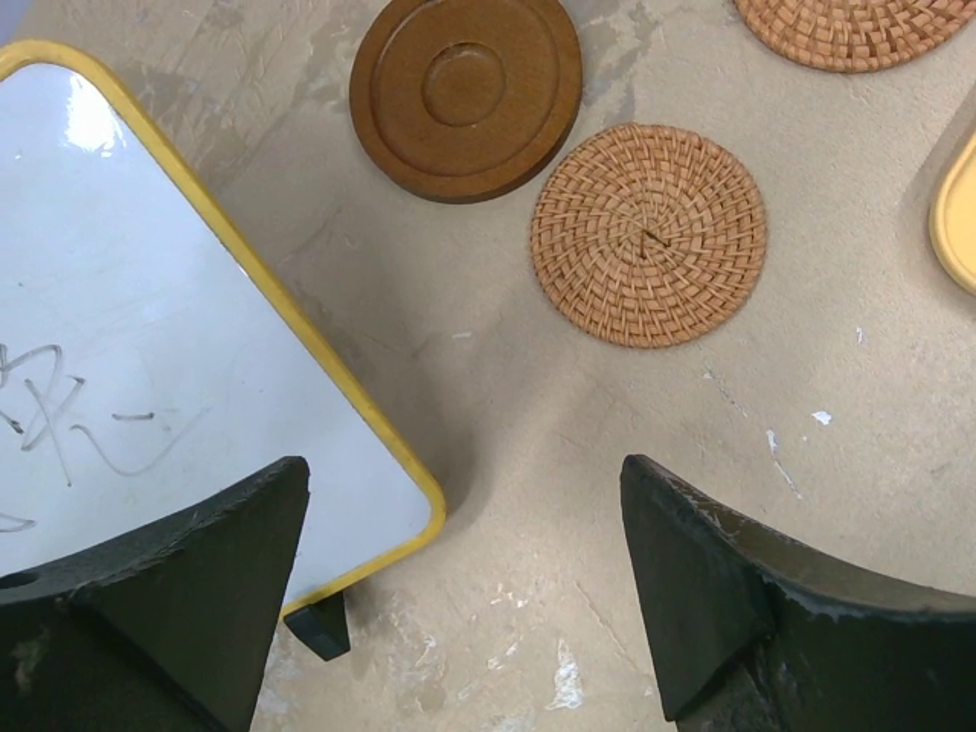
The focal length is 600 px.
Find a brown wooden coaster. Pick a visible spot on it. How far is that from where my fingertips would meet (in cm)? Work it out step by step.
Where the fingertips would meet: pixel (462, 471), depth ≈ 14.8 cm
Brown wooden coaster: pixel (465, 87), depth ≈ 27.5 cm
Ahead = object depth − fingertip depth = 27.5 − 14.8 = 12.7 cm
Right of the fingertips ≈ -0.6 cm
Down from the fingertips ≈ -15.7 cm
Straight-line distance = √(ahead² + right² + down²) = √(12.7² + (-0.6)² + (-15.7)²) = 20.2 cm
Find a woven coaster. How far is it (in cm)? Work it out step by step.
Location: (648, 224)
Edge pixels: (531, 235), (764, 235)
Size in pixels = 764 − 531 = 233 px
Physical size ≈ 9.8 cm
Distance from the camera = focal length × physical size / size in pixels = 600 × 9.8 / 233 = 25.2 cm
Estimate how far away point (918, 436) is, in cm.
23.5
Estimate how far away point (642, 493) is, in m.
0.128
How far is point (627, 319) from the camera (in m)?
0.255
